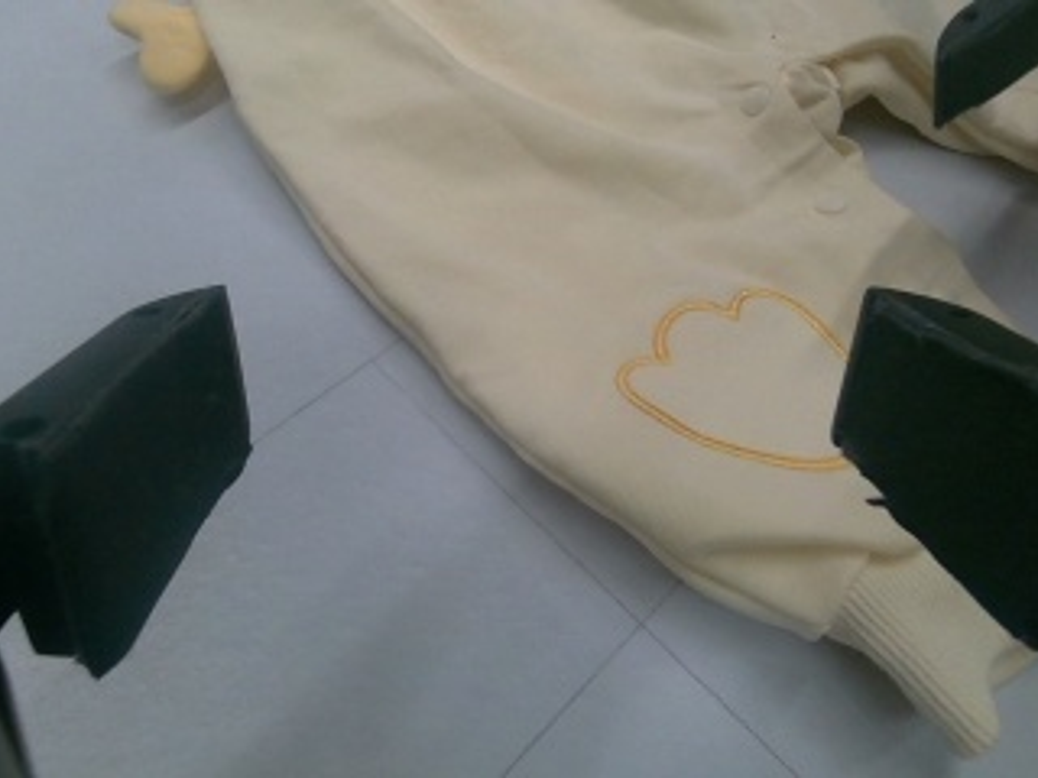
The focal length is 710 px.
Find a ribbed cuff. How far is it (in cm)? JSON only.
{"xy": [909, 620], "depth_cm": 13.1}
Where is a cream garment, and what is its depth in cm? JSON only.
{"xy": [585, 192], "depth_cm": 20.9}
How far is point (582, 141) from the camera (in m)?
0.212
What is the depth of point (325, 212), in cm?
19.7
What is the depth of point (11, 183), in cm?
21.4
